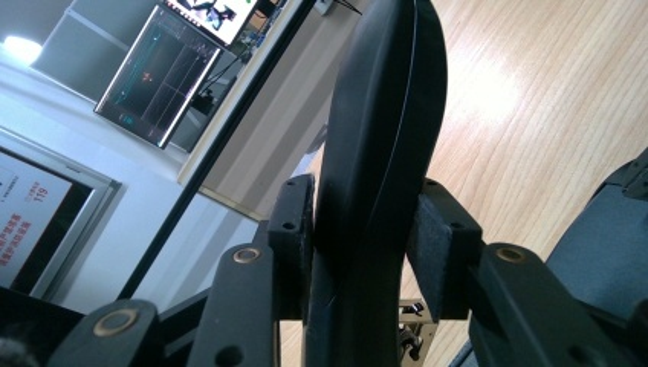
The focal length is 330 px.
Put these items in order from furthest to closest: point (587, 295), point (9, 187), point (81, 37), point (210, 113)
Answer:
point (81, 37) > point (210, 113) > point (9, 187) > point (587, 295)

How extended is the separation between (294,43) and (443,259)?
5.142ft

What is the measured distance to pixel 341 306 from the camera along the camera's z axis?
0.290ft

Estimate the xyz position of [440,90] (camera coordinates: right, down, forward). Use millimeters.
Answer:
(27, -22, 78)

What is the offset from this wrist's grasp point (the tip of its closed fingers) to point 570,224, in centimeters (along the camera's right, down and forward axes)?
(11.5, 1.3, 5.3)

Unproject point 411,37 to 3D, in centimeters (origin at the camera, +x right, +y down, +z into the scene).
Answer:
(2.0, -3.3, 7.5)

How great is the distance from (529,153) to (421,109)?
7.31 inches

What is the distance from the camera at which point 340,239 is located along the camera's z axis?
0.086 metres

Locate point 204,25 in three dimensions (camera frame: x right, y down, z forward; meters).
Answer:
(-0.624, -0.817, 1.703)

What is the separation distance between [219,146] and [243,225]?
1.607 ft

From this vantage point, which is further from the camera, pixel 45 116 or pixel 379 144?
pixel 45 116

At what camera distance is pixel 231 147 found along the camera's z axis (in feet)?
4.818

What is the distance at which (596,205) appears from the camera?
0.160m

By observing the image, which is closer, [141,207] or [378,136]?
[378,136]

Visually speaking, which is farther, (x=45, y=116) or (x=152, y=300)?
(x=152, y=300)

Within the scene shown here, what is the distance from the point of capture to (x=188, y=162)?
139.3cm

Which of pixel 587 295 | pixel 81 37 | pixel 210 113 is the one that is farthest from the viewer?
pixel 81 37

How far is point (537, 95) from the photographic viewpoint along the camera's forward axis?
0.243 m

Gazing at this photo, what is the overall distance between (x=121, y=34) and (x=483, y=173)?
221.1 cm

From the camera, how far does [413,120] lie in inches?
3.11

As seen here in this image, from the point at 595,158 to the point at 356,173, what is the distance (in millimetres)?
180

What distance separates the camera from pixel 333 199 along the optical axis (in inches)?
3.51

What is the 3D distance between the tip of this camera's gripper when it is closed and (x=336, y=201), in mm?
27

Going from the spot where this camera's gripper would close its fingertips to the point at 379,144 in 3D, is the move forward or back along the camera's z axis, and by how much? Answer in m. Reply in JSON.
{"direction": "back", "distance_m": 0.034}

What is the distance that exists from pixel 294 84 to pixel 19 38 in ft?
4.897

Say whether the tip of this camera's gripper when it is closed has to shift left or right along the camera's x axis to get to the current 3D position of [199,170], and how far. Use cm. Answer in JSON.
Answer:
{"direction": "left", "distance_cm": 43.4}

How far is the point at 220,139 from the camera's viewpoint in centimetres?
112.3
